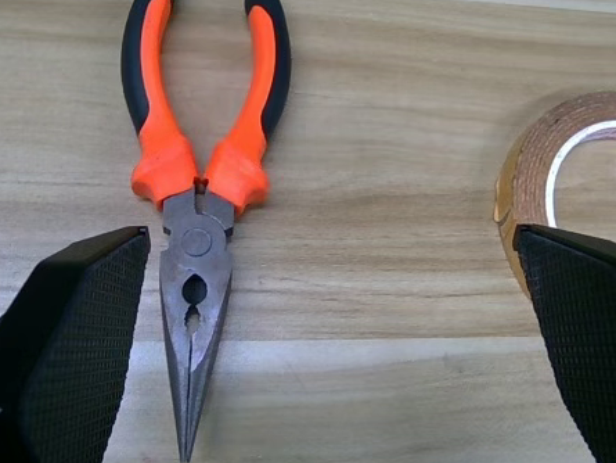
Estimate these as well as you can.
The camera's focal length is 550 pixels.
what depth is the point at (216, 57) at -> 20.6 centimeters
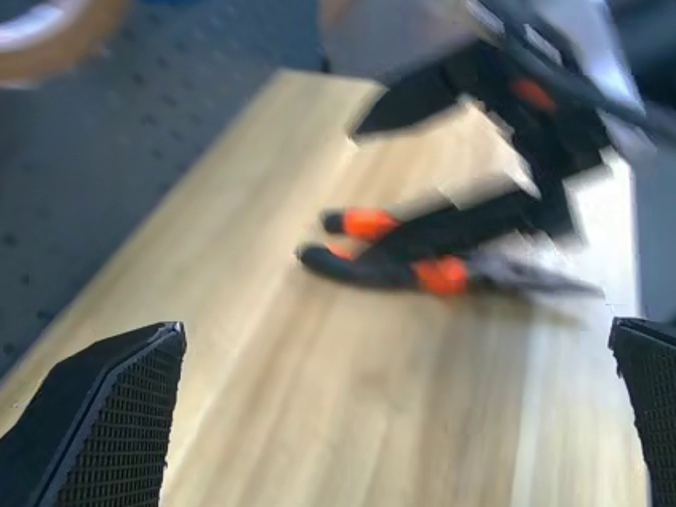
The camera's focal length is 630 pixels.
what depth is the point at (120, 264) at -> 35.3 centimeters
